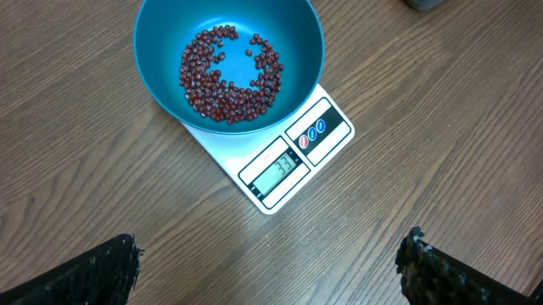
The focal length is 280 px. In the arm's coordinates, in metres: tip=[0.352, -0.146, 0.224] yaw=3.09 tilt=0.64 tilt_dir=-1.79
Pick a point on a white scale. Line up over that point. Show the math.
White scale: at (270, 159)
Where the gripper would land: (246, 216)
Error right in the picture: about 0.024 m
Error up in the picture: about 0.063 m
Picture right, in the arm's axes = (cos(yaw), sin(yaw)) = (cos(3.09), sin(3.09)) = (-0.999, 0.052)
Picture up, in the arm's axes = (-sin(yaw), cos(yaw)) = (-0.052, -0.999)
Move = error right * picture right + error up * picture up = 0.024 * (-0.999, 0.052) + 0.063 * (-0.052, -0.999) = (-0.027, -0.062) m
New position = tip + move = (0.352, -0.146) + (-0.027, -0.062) = (0.325, -0.208) m
Distance to move = sqrt((-0.027)^2 + (-0.062)^2) = 0.068 m
Lined up before moving (within 0.02 m)? 0.068 >= 0.02, so no
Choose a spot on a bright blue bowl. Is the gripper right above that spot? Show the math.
Bright blue bowl: at (283, 19)
Where the gripper would land: (246, 216)
Error right in the picture: about 0.030 m
Error up in the picture: about 0.206 m
Picture right, in the arm's axes = (cos(yaw), sin(yaw)) = (cos(3.09), sin(3.09)) = (-0.999, 0.052)
Picture up, in the arm's axes = (-sin(yaw), cos(yaw)) = (-0.052, -0.999)
Move = error right * picture right + error up * picture up = 0.030 * (-0.999, 0.052) + 0.206 * (-0.052, -0.999) = (-0.041, -0.204) m
New position = tip + move = (0.352, -0.146) + (-0.041, -0.204) = (0.311, -0.350) m
Distance to move = sqrt((-0.041)^2 + (-0.204)^2) = 0.208 m
Lined up (within 0.02 m)? 0.208 >= 0.02, so no
